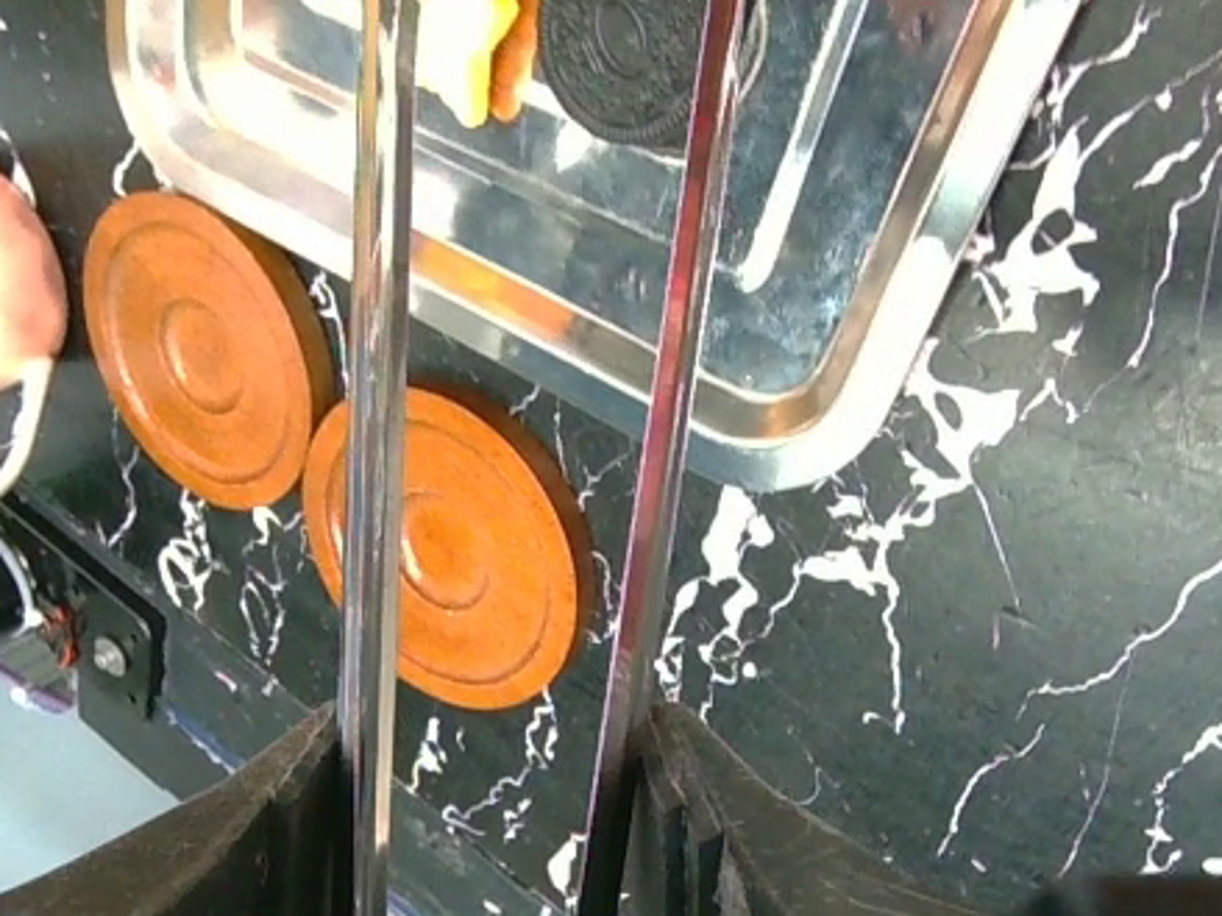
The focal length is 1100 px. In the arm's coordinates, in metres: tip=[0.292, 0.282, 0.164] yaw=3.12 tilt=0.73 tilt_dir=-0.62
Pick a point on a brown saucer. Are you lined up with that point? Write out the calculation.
Brown saucer: at (204, 327)
Going straight down, the gripper lands at: (865, 438)
Gap right in the image ≈ -0.226 m
Gap up in the image ≈ -0.011 m (measured in the arm's xy plane; from this camera angle, the point appears above the landing spot)
Image right, in the arm's axes = (cos(yaw), sin(yaw)) = (cos(3.12), sin(3.12)) = (-1.000, 0.022)
Image up, in the arm's axes = (-sin(yaw), cos(yaw)) = (-0.022, -1.000)
Move = gap right * image right + gap up * image up = -0.226 * (-1.000, 0.022) + (-0.011) * (-0.022, -1.000) = (0.226, 0.006) m
New position = tip + move = (0.292, 0.282) + (0.226, 0.006) = (0.518, 0.288) m
Length of the move = sqrt(0.226^2 + 0.006^2) = 0.226 m
Lined up (within 0.02 m)? 0.226 >= 0.02, so no
